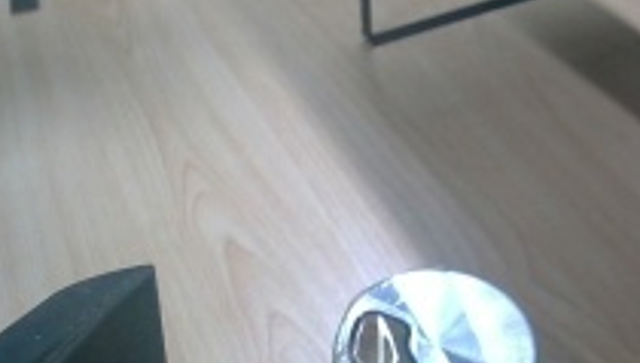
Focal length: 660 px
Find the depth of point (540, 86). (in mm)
about 555 mm

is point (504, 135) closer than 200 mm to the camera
no

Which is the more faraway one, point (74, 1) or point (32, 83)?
point (74, 1)

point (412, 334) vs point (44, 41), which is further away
point (44, 41)

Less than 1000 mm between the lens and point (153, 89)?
yes

